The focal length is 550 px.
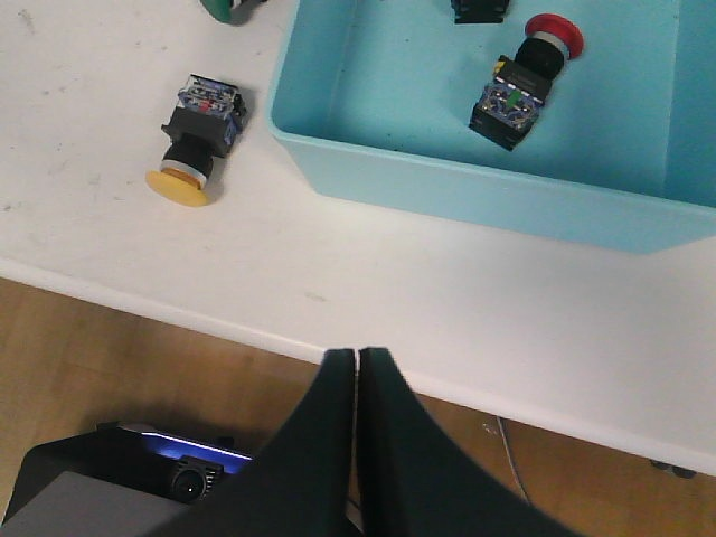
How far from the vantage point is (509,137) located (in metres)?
0.34

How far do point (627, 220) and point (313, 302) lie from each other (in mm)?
182

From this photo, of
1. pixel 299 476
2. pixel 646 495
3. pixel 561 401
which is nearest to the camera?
pixel 299 476

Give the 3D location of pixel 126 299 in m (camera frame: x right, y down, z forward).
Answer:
(-0.144, 0.028, 0.351)

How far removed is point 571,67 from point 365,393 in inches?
13.45

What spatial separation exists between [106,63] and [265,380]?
732 millimetres

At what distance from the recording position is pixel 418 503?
0.204ft

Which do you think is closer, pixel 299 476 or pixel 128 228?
pixel 299 476

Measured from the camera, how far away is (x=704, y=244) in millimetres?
344

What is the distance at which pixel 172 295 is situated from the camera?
0.35 meters

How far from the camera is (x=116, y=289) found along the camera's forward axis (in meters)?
0.35

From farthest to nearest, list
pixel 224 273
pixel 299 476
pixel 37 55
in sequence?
pixel 37 55
pixel 224 273
pixel 299 476

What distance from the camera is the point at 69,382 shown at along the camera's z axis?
1.03 metres

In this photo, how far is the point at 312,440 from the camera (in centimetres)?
7.8

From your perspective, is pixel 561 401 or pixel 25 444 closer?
pixel 561 401

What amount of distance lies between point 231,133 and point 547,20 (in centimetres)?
20.8

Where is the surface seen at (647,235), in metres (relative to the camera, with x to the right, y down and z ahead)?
(0.156, -0.011, 0.296)

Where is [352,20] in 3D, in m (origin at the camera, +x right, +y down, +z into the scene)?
(-0.001, -0.162, 0.382)

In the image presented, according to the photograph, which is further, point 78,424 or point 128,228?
point 78,424

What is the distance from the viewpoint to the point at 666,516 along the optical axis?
0.98 metres

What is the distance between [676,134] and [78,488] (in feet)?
2.75

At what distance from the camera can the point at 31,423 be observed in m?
1.02

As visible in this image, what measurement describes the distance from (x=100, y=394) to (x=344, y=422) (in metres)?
1.08
